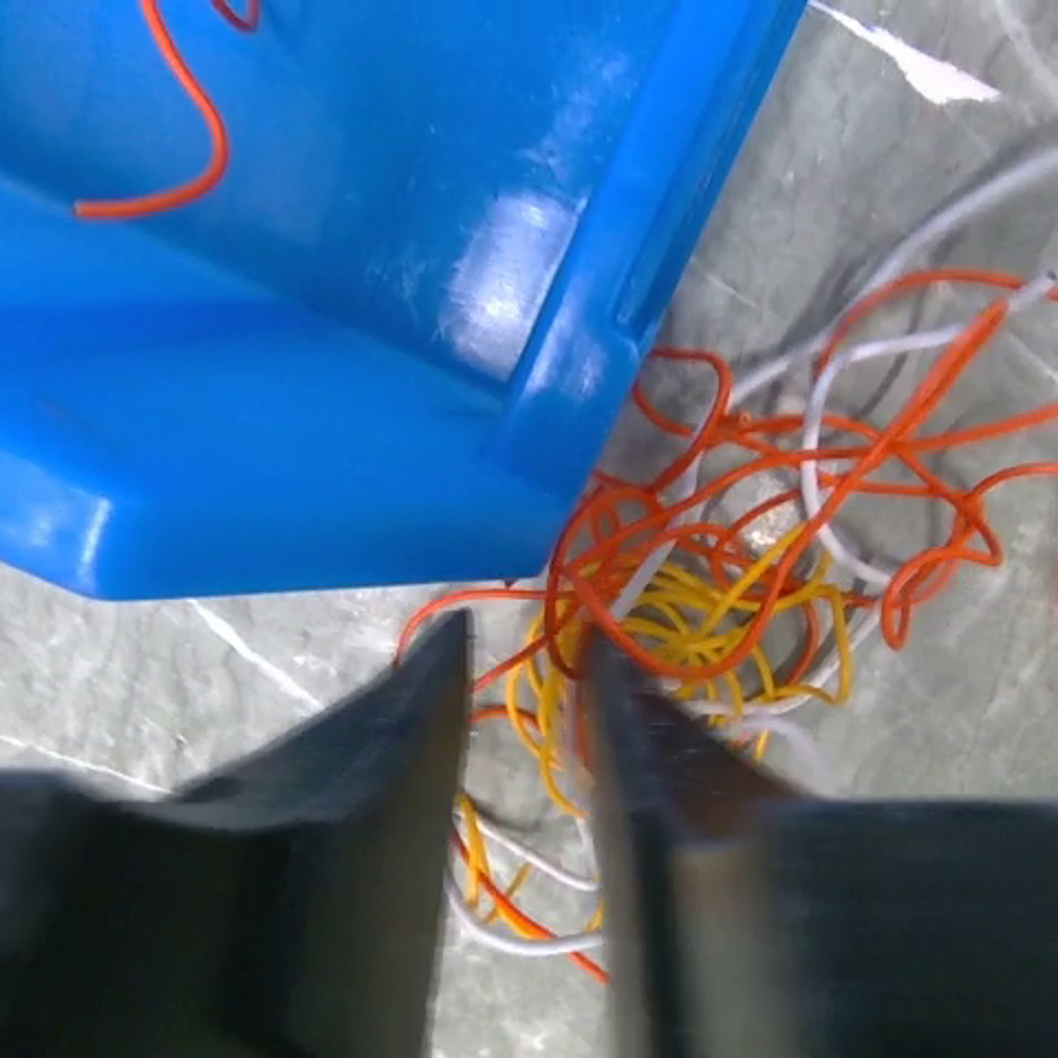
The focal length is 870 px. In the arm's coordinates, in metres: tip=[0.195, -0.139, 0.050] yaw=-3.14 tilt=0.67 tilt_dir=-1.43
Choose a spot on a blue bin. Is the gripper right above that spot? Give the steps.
Blue bin: pixel (338, 373)
Where the gripper would land: (550, 590)
Gap right in the image ~ -0.032 m
Gap up in the image ~ 0.044 m
Image right, in the arm's axes = (cos(yaw), sin(yaw)) = (cos(-3.14), sin(-3.14)) = (-1.000, -0.002)
Image up, in the arm's axes = (-sin(yaw), cos(yaw)) = (0.002, -1.000)
Move = gap right * image right + gap up * image up = -0.032 * (-1.000, -0.002) + 0.044 * (0.002, -1.000) = (0.032, -0.044) m
Goal = tip + move = (0.195, -0.139) + (0.032, -0.044) = (0.227, -0.183) m
Distance to move = sqrt(0.032**2 + (-0.044)**2) = 0.054 m
Lined up (within 0.02 m)? 0.054 >= 0.02, so no
